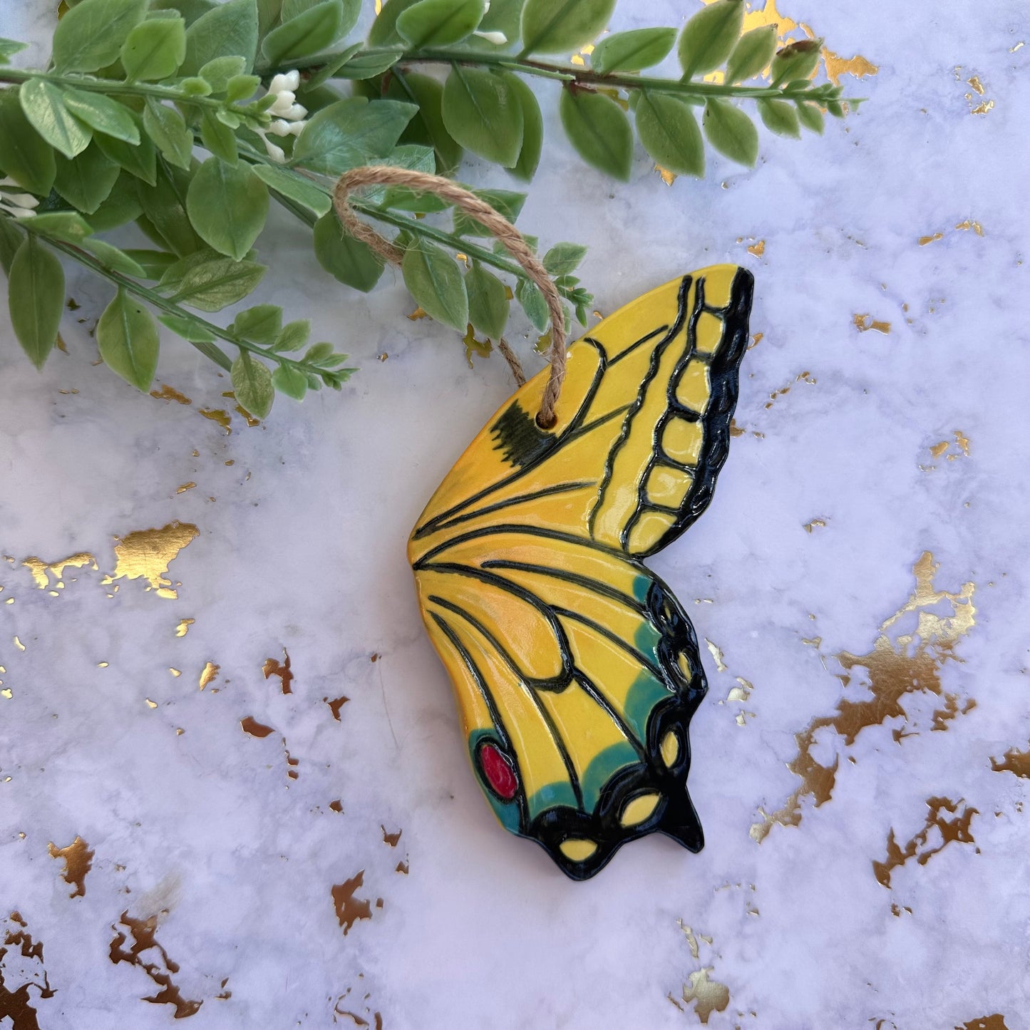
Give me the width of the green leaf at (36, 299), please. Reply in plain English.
Side to side, the width of the green leaf at (36, 299) is about 1.0cm.

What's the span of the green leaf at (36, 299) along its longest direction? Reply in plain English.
From one end to the other, the green leaf at (36, 299) is roughly 2.3cm.

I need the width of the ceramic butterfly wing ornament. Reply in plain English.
From the image, the width of the ceramic butterfly wing ornament is estimated at 5.2cm.

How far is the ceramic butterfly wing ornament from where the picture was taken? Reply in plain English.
The ceramic butterfly wing ornament appears at a camera distance of 22.6cm.

